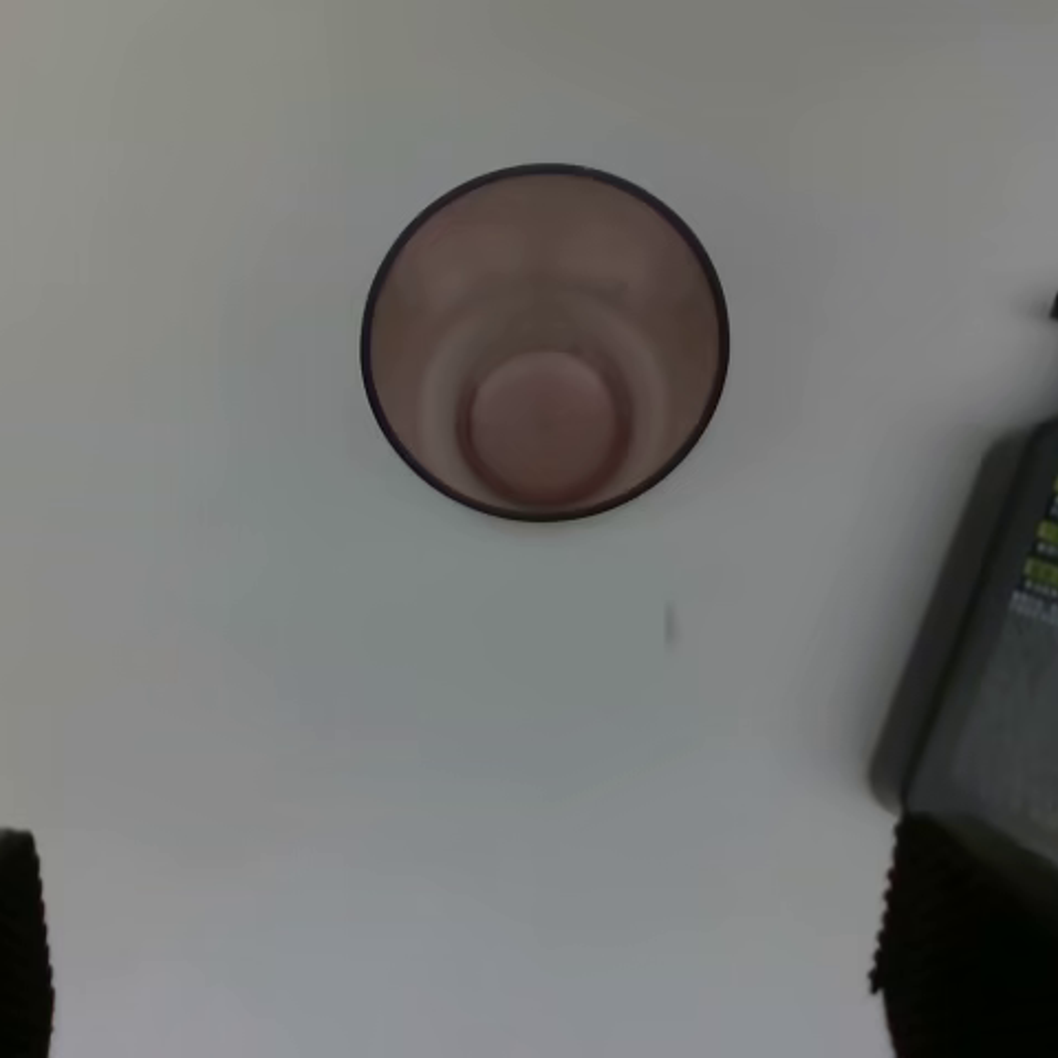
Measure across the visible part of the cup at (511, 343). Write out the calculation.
Real size ≈ 6.9 cm
Endpoints: (362, 343), (726, 343)
Size in the image = 726 - 362 = 364 px
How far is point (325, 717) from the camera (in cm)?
35.2
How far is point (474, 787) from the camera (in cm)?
34.8
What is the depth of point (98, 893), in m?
0.355
